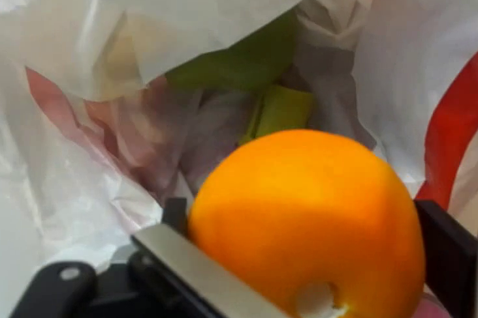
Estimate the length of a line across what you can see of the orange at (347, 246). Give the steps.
Real size ≈ 6.9 cm
Endpoints: (227, 157), (418, 299)
Size in the image = √((418 − 227)² + (299 − 157)²) = 238 px
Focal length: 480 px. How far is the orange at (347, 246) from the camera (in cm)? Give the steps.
Distance = focal length × real size / size in the image = 480 × 6.9 / 238 = 13.9 cm
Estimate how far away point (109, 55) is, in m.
0.276
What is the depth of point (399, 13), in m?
0.241
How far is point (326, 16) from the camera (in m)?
0.287
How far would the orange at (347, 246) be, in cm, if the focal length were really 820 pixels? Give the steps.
Distance = focal length × real size / size in the image = 820 × 6.9 / 238 = 23.8 cm
